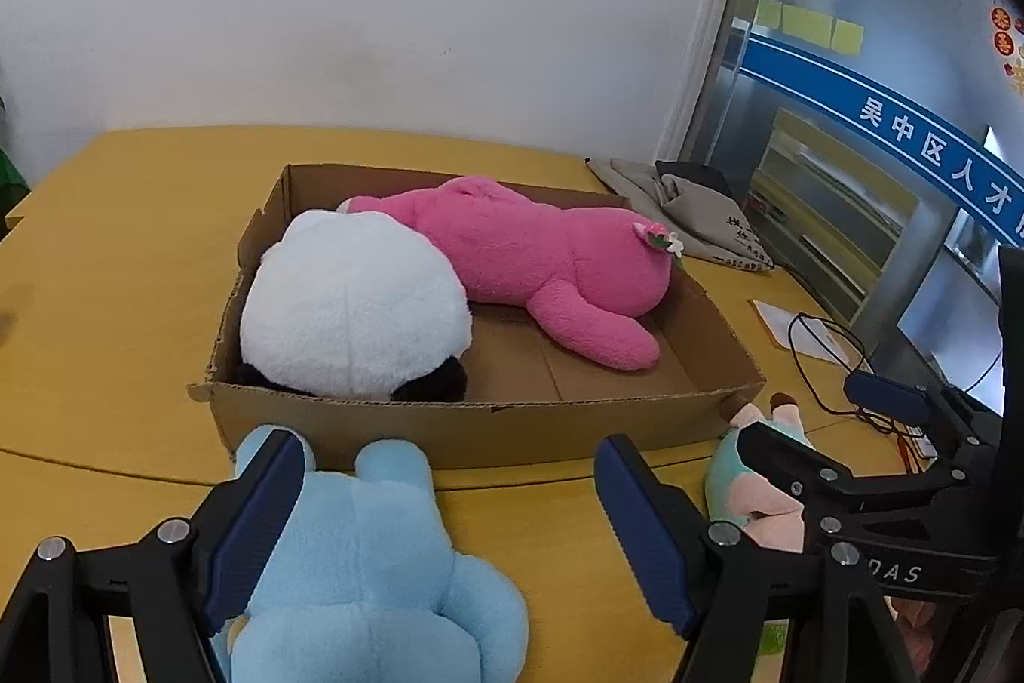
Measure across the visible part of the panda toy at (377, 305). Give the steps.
Actual span ≈ 15.1 cm
Opposite edges: (246, 297), (471, 311)
Span in pixels = √((471 - 246)² + (311 - 297)²) = 225 px
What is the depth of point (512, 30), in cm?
80.7
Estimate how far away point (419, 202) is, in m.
0.470
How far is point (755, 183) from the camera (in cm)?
86.8
